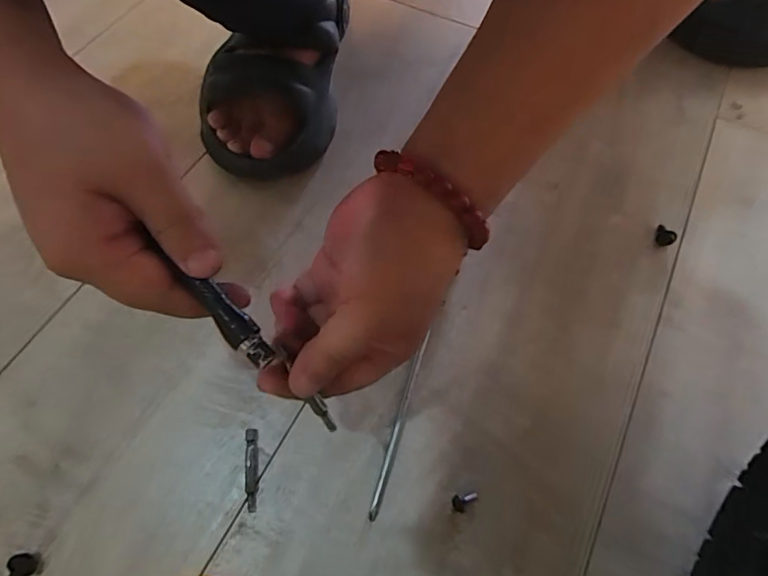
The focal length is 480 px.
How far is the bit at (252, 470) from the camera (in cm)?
31.3
